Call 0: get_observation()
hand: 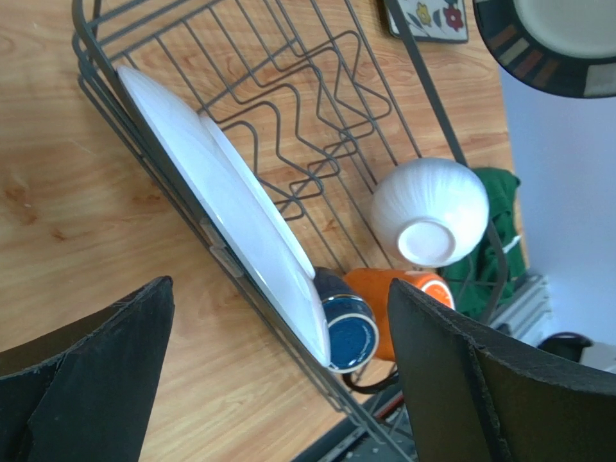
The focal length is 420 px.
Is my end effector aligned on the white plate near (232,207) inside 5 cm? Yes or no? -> Yes.
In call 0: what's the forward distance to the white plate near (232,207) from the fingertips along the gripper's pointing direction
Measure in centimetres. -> 3.0 cm.
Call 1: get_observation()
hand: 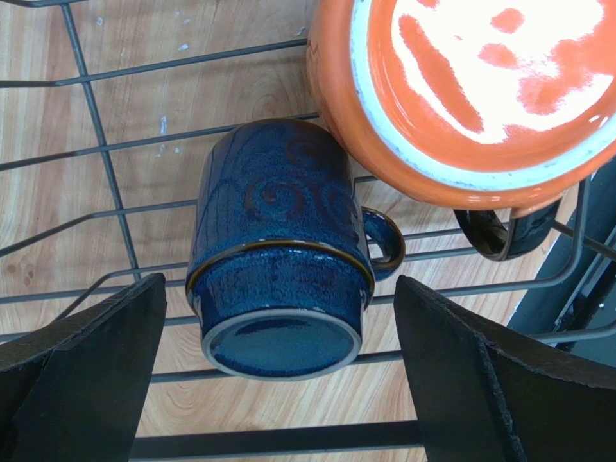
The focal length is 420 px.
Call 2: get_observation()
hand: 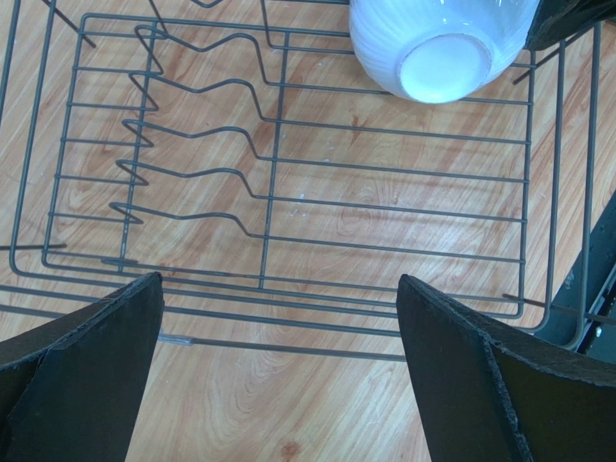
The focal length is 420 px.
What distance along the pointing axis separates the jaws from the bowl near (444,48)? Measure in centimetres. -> 15.6 cm.
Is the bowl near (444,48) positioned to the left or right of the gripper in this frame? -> Right.
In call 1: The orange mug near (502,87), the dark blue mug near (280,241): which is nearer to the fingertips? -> The dark blue mug.
